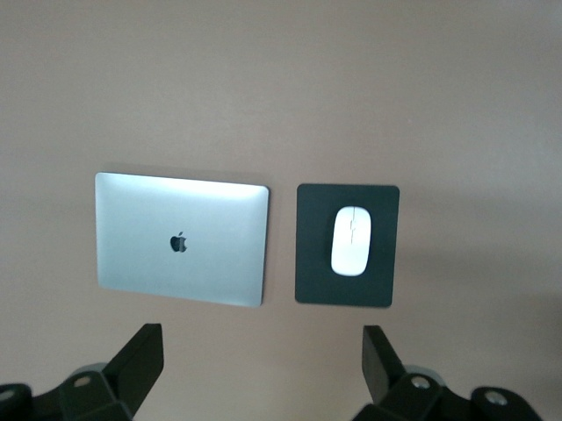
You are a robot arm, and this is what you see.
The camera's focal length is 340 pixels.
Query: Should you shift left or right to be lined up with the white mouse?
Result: Right
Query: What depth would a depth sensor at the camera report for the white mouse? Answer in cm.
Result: Approximately 54.3 cm
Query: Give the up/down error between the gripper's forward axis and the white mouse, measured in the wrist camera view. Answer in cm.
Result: Up: 0.8 cm
